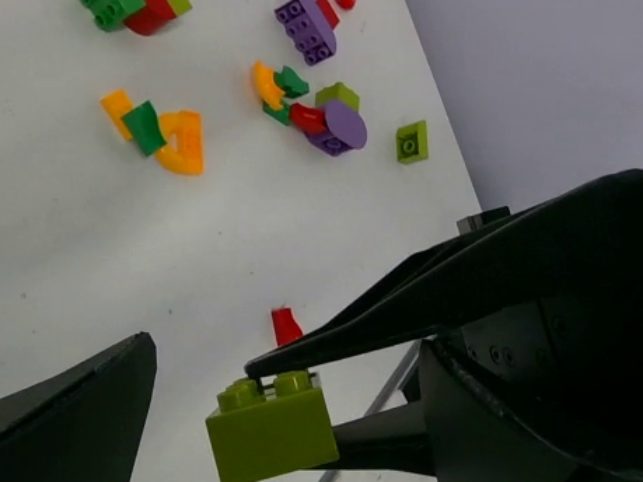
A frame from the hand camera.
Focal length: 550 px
Who is nearer to the camera, the surface at column 517, row 272 or the surface at column 366, row 271?
(a) the surface at column 366, row 271
(b) the surface at column 517, row 272
-> b
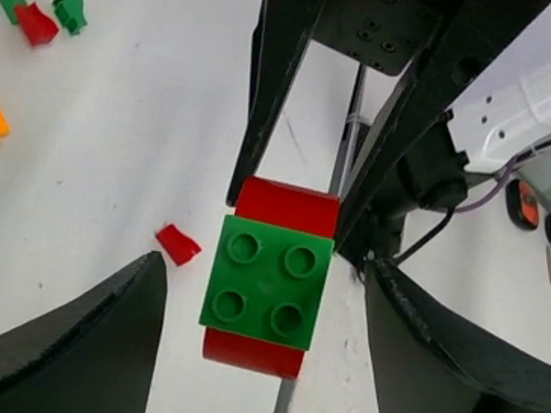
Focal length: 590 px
Who is nearer to the camera, the surface at column 211, row 260 or the surface at column 407, row 161?
(a) the surface at column 211, row 260
(b) the surface at column 407, row 161
-> a
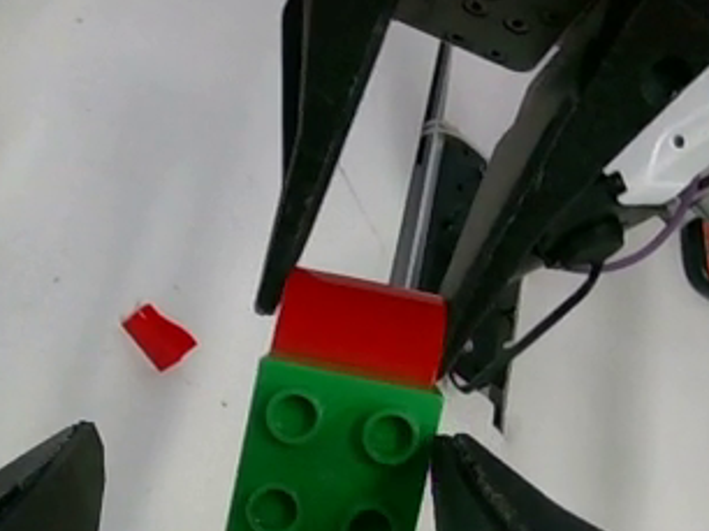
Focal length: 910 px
Who is nearer to the camera, the surface at column 212, row 219 or the surface at column 582, row 19?
(a) the surface at column 212, row 219
(b) the surface at column 582, row 19
-> b
